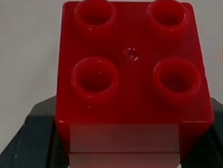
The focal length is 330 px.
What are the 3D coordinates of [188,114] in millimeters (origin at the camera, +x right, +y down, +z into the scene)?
(16, 6, 70)

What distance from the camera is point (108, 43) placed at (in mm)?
78

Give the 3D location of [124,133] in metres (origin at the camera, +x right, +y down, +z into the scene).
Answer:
(0.003, 0.011, 0.072)

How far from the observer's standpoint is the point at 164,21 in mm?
81

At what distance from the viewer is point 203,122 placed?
0.07 metres

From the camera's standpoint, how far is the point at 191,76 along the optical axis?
0.07 metres

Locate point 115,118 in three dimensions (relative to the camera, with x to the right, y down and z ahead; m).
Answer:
(0.001, 0.007, 0.069)

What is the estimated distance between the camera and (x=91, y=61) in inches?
2.74

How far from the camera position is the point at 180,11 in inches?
3.11

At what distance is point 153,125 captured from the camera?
0.227 feet

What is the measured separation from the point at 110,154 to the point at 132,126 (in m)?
0.02

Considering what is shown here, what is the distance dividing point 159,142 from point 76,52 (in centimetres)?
2.8

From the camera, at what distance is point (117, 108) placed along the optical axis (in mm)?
70

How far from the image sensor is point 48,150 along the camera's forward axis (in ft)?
0.22
